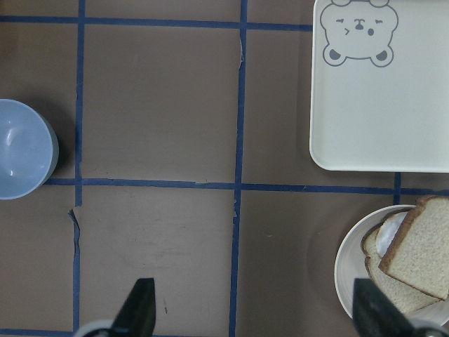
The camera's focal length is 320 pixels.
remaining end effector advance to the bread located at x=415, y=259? 11.2 inches
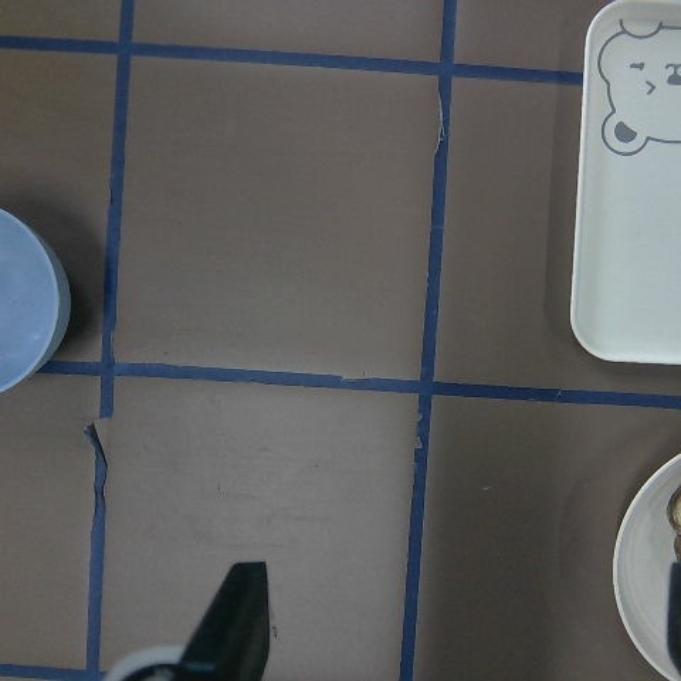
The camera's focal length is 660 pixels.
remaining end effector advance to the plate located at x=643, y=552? 12.7 inches
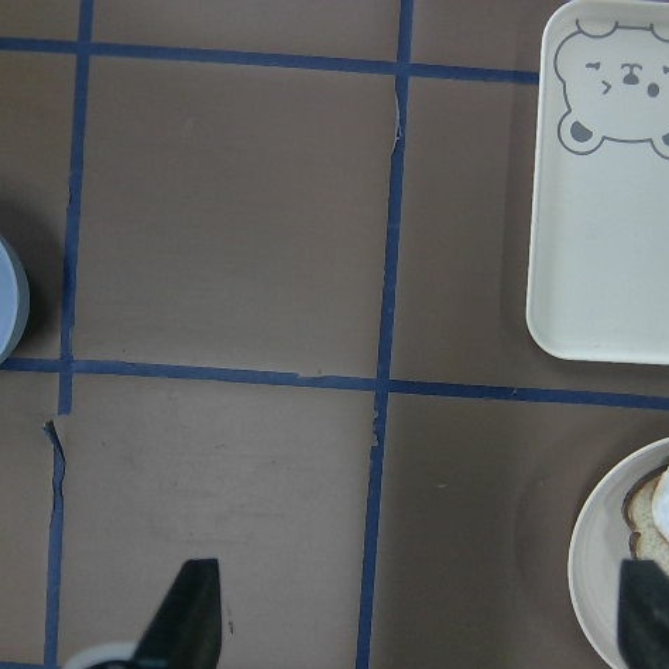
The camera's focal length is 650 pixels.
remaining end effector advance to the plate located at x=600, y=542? 12.7 inches
